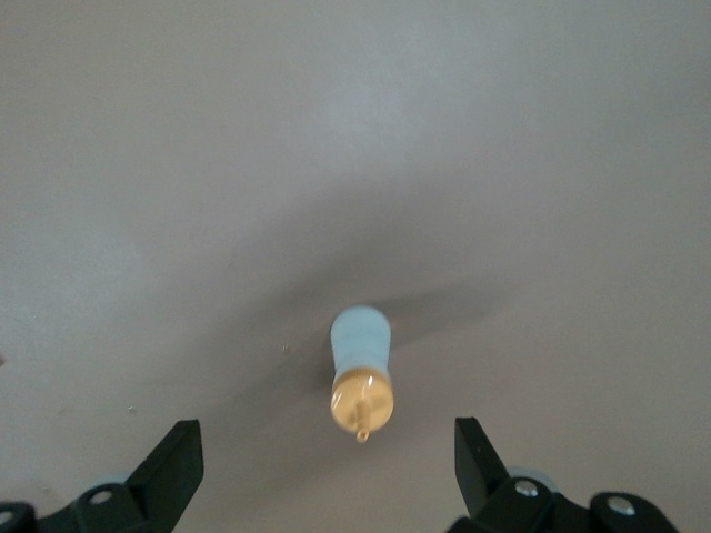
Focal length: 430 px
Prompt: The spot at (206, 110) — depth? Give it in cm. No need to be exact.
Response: 45 centimeters

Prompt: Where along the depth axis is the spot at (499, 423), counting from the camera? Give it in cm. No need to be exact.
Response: 55 centimeters

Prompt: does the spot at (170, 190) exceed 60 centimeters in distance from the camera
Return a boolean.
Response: False

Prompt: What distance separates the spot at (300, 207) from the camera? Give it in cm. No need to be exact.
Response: 48 centimeters

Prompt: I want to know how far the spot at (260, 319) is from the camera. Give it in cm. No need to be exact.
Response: 51 centimeters

